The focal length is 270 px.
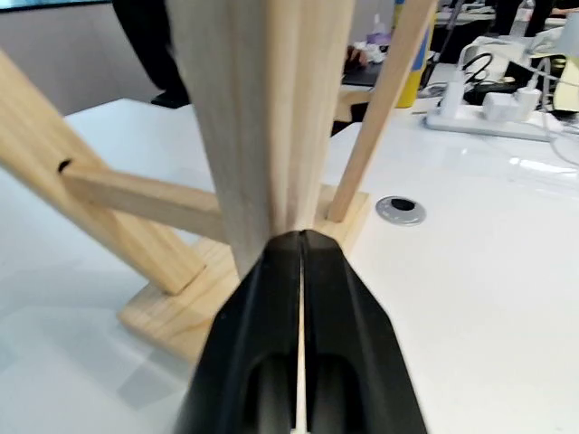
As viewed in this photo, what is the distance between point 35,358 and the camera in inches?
8.08

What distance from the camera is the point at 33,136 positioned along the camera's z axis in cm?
13.3

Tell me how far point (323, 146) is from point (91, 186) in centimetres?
12.8

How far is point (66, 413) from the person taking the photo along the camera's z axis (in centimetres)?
17.7

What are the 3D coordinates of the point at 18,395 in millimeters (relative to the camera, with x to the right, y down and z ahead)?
(-191, 115, 185)

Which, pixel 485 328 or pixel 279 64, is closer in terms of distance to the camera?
pixel 279 64

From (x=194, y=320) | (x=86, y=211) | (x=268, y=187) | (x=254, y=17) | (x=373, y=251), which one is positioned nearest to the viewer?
(x=254, y=17)

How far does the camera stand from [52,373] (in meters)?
0.197

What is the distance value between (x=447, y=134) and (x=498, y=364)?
453 millimetres

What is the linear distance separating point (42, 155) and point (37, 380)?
16.6 cm

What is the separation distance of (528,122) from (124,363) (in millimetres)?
658

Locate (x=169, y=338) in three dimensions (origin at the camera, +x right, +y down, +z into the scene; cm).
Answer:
(-8.7, 7.7, 19.3)

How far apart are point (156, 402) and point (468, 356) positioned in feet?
0.716

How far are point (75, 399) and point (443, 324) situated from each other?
0.893 ft

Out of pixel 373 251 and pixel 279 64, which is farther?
pixel 373 251

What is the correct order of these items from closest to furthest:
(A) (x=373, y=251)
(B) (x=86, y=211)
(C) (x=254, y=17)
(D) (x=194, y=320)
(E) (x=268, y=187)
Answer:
1. (C) (x=254, y=17)
2. (E) (x=268, y=187)
3. (B) (x=86, y=211)
4. (D) (x=194, y=320)
5. (A) (x=373, y=251)

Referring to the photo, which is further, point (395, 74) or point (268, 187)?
point (395, 74)

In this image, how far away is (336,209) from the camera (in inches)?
11.06

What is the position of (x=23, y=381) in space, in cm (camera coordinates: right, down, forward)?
(-19.4, 10.9, 19.3)

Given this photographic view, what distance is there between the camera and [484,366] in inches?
7.61

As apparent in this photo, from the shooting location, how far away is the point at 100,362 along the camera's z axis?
0.202 meters

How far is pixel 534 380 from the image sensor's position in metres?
0.185

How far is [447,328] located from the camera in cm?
21.6
